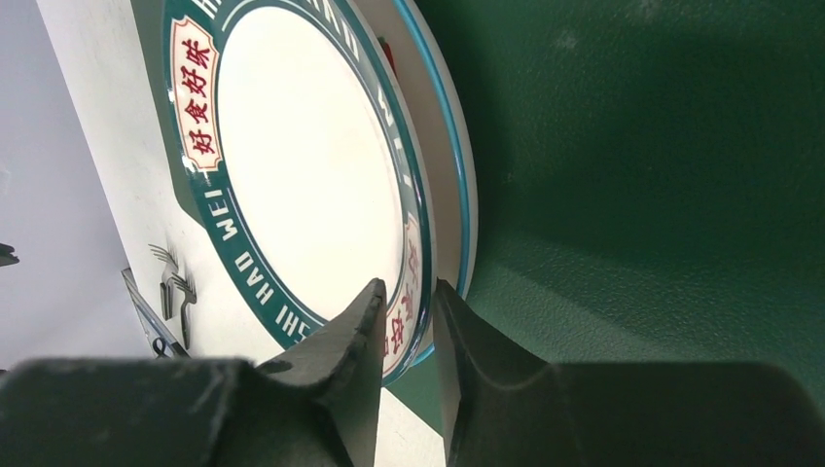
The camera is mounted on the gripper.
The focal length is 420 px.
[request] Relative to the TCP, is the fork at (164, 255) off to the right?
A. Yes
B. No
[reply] B. No
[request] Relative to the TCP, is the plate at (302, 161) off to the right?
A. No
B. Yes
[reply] A. No
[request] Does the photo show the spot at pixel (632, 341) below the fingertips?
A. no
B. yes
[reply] B. yes
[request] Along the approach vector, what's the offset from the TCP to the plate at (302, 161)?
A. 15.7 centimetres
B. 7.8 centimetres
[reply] B. 7.8 centimetres
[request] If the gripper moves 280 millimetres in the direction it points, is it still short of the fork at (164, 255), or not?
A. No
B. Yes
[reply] A. No
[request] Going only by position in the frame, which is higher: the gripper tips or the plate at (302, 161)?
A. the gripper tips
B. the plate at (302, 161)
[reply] B. the plate at (302, 161)
